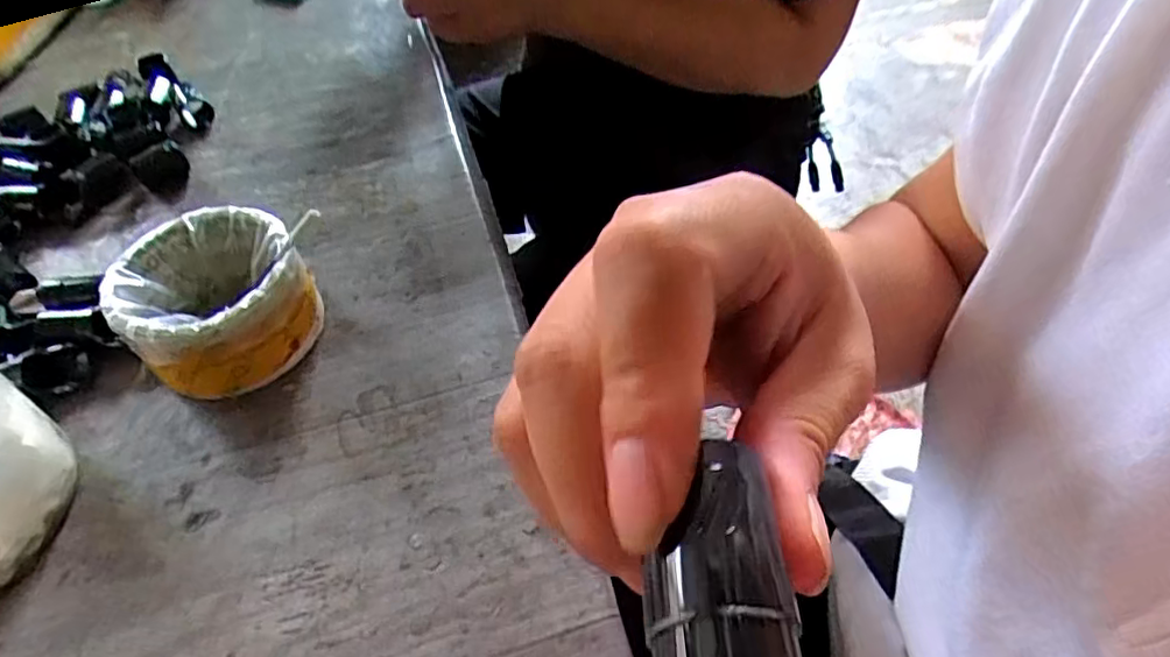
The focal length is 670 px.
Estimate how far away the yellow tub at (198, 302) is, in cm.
33.8
